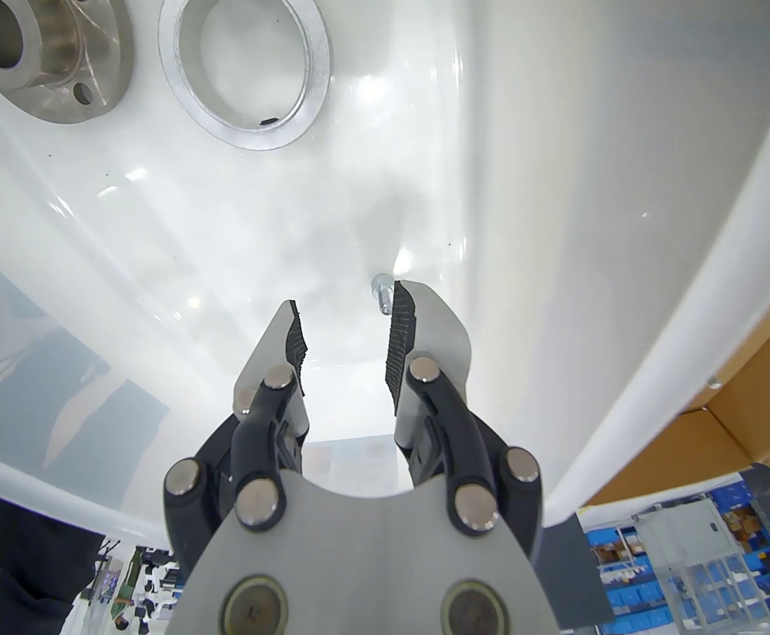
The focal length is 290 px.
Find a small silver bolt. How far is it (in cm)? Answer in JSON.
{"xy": [382, 295], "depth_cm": 14.5}
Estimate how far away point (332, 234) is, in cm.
13.3
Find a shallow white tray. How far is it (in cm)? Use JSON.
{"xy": [541, 240], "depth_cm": 13.4}
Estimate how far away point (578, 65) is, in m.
0.088
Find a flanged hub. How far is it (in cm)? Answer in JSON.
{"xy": [66, 73], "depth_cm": 7.9}
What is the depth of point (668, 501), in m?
3.819
